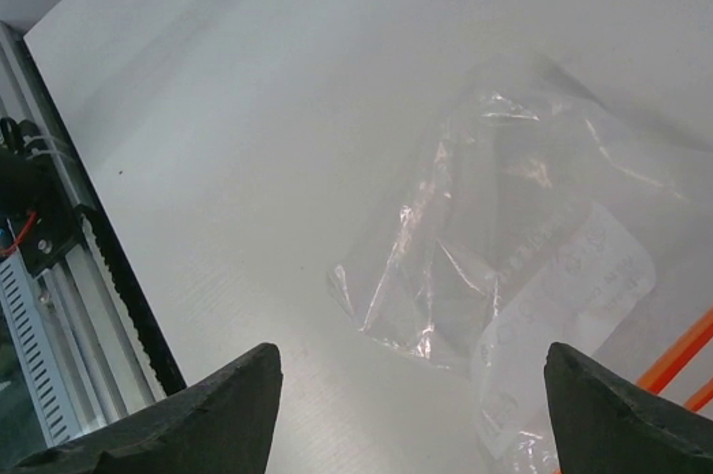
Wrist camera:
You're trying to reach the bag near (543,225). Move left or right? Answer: right
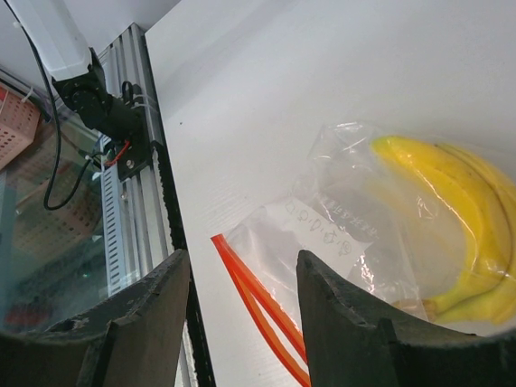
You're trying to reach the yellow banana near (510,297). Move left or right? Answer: right
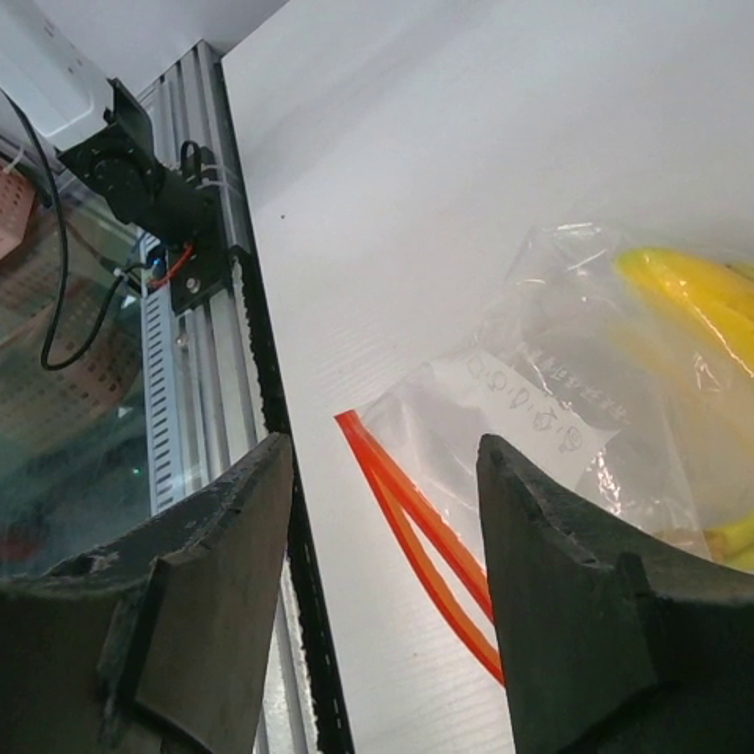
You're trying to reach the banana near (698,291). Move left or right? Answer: right
